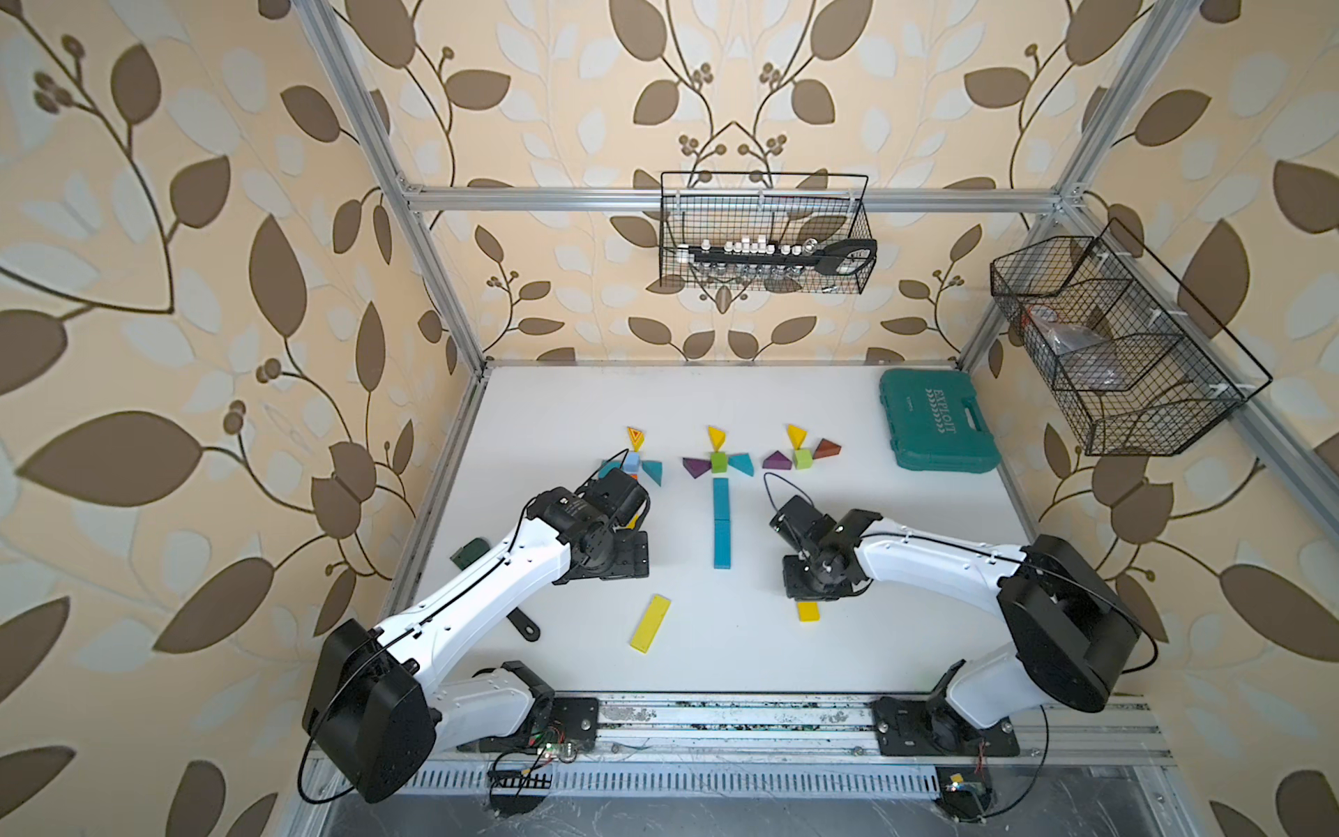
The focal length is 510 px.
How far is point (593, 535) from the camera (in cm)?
56.2
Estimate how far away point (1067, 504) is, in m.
0.948
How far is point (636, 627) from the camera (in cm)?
85.2
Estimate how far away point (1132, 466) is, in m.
0.780
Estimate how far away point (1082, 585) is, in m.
0.464
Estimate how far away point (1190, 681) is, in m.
0.710
